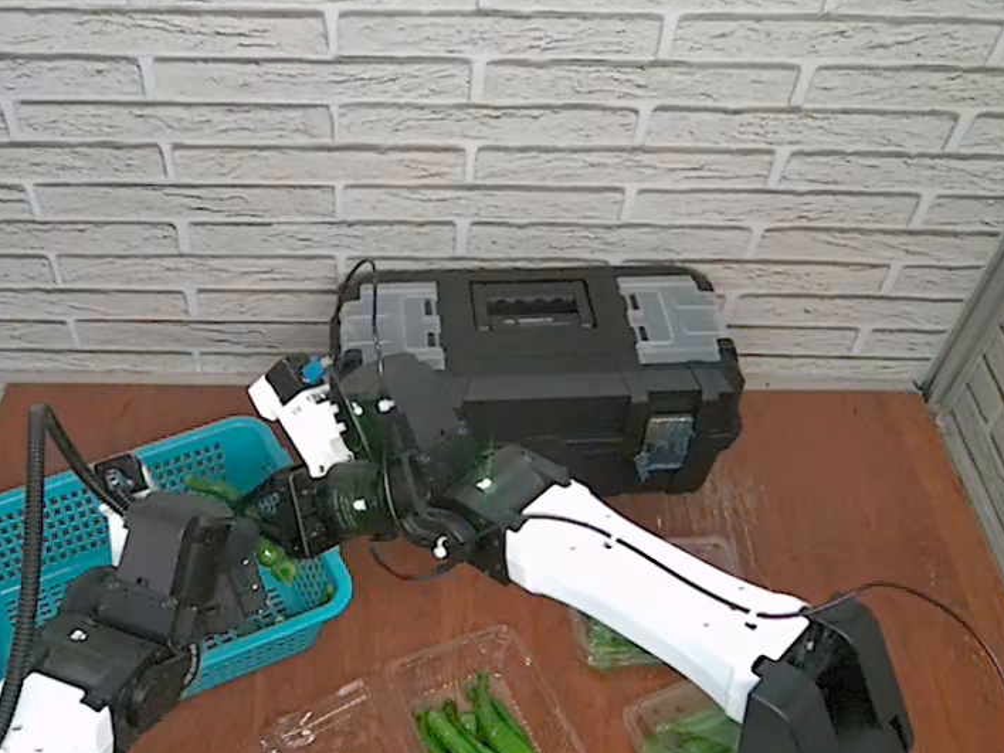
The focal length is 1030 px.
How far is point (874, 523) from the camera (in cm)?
111.5
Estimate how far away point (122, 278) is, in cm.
116.4
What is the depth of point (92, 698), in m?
0.554
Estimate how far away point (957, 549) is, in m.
1.088
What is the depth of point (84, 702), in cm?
55.2
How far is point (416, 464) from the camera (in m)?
0.686
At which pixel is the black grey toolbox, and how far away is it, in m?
(633, 370), 1.009 m
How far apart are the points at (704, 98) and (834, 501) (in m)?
0.454
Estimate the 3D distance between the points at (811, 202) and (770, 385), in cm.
25.6
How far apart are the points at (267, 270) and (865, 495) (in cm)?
71.0
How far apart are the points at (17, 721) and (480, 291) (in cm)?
68.8
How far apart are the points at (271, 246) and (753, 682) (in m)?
0.774
